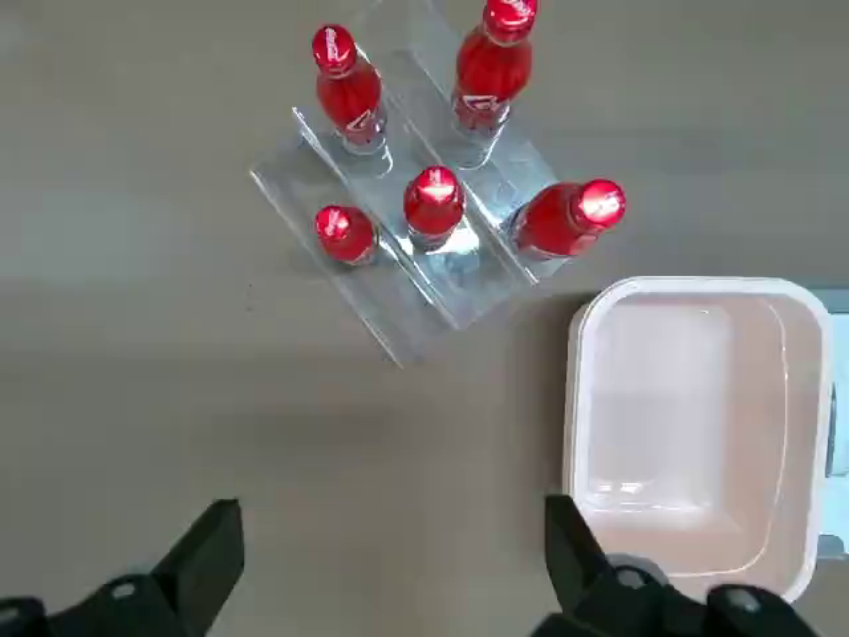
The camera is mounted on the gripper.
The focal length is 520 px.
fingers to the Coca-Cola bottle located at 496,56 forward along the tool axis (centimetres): 19
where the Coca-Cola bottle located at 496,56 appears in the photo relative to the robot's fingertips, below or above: above
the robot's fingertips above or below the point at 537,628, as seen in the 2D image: above
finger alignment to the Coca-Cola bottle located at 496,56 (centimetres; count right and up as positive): (5, 20)
